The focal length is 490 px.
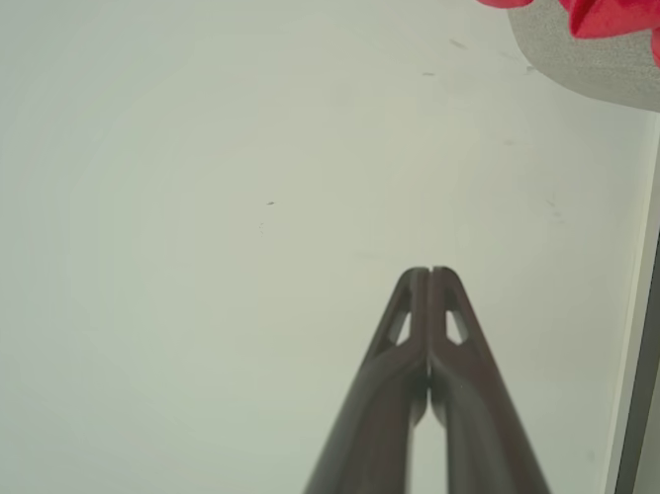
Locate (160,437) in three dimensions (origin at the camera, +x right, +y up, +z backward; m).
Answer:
(-0.257, -0.297, -0.809)

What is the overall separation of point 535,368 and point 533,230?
0.24 m

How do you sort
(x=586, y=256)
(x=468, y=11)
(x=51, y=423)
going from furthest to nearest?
(x=51, y=423), (x=586, y=256), (x=468, y=11)

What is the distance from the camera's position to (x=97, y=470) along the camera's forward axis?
84.3 centimetres

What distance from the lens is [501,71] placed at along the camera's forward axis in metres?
0.55

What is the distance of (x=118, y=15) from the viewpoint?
0.57 meters

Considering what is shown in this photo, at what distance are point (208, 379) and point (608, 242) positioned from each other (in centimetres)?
62.3

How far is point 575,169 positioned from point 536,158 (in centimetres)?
5.7

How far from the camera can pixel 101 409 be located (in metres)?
0.79

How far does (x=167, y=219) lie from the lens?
0.67 m

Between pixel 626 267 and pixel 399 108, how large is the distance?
1.339 ft

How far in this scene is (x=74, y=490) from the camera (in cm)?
86.0

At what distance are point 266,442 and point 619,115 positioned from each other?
0.72 m

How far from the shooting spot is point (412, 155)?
1.987ft

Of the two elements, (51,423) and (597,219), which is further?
(51,423)

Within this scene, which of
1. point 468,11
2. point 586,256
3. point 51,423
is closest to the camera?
point 468,11

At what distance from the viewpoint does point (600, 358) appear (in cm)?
70.6

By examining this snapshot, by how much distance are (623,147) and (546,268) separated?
19.6 centimetres

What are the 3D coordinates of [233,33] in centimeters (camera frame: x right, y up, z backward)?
(-10.1, 23.3, -57.1)

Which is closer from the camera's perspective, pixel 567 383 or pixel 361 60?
pixel 361 60

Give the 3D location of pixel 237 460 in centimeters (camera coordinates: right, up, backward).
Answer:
(-14.8, -35.1, -82.5)

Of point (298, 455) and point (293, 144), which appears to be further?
point (298, 455)

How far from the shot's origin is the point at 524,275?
65.7 cm
